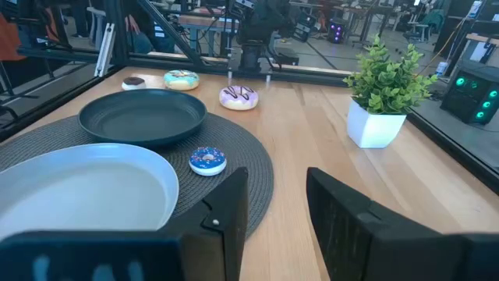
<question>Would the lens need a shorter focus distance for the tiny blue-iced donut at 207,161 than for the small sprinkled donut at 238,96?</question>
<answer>yes</answer>
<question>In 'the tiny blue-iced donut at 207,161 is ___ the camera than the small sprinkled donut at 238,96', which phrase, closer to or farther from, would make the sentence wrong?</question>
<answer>farther from</answer>
